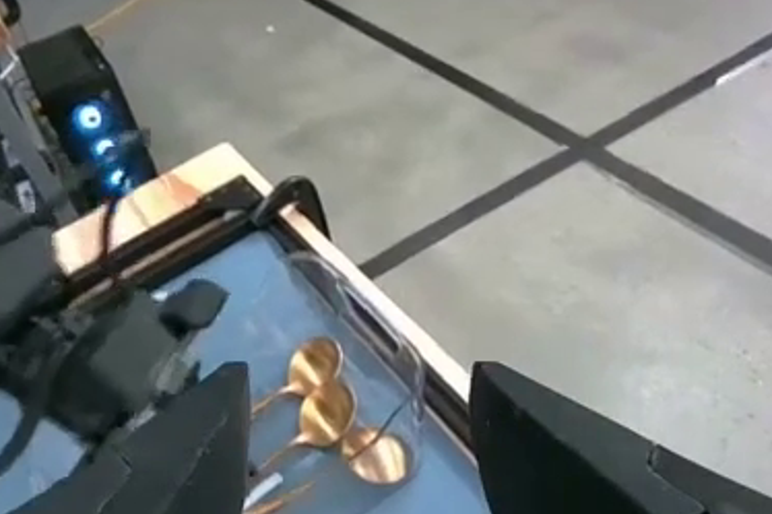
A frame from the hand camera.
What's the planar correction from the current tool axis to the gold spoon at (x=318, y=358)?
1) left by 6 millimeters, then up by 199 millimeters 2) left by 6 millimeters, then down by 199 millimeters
2) left by 6 millimeters, then down by 199 millimeters
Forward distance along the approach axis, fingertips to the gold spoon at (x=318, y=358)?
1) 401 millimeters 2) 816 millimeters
1) 401 millimeters
